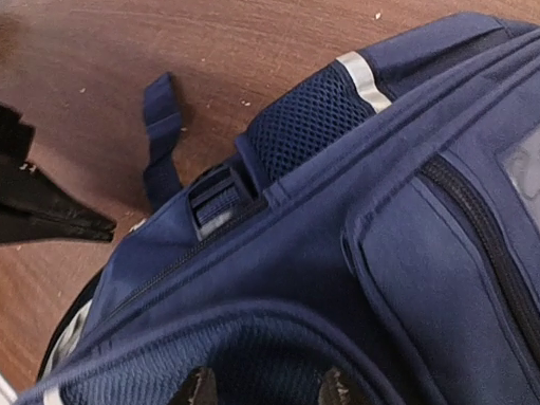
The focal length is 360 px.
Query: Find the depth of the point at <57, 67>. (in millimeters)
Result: Somewhere near 295 millimeters.
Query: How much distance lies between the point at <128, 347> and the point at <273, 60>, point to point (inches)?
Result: They're about 8.0 inches apart.
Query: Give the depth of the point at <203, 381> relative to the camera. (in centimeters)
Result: Somewhere near 8.4 centimeters.
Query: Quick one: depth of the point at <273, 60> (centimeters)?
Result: 23.5 centimeters.
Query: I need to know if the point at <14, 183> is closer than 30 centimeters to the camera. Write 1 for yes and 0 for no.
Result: 1
